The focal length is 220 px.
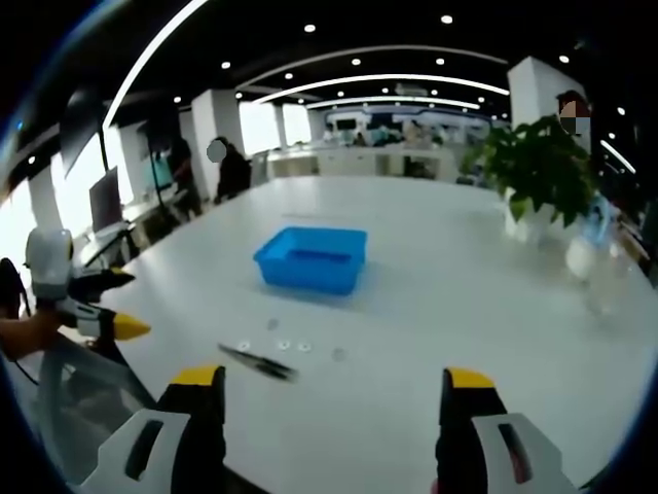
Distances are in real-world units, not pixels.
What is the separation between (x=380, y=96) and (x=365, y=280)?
5.053 meters

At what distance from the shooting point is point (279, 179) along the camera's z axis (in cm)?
115.1

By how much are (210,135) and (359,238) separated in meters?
3.596

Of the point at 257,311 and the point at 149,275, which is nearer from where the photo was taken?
the point at 257,311

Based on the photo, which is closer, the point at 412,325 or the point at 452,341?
the point at 452,341

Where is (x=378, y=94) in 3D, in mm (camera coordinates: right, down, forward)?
(1032, -3688, 3714)

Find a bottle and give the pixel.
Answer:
(581, 258)

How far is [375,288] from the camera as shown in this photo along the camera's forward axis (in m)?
0.335

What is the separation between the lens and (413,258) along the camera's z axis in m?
0.394

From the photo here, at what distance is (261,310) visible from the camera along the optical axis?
1.030 ft

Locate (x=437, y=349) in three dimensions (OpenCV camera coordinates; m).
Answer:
(0.127, 0.107, 0.227)

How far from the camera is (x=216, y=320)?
0.299 metres

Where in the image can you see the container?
(309, 260)

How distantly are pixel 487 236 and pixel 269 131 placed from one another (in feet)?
15.567

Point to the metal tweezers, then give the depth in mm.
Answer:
(257, 361), 236 mm

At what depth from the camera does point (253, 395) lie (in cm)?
19.7

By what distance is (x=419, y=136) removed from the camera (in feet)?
12.302

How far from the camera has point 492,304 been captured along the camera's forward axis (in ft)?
0.880

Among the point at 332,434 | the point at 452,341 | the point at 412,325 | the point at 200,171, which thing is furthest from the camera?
the point at 200,171

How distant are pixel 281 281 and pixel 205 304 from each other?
0.147 m
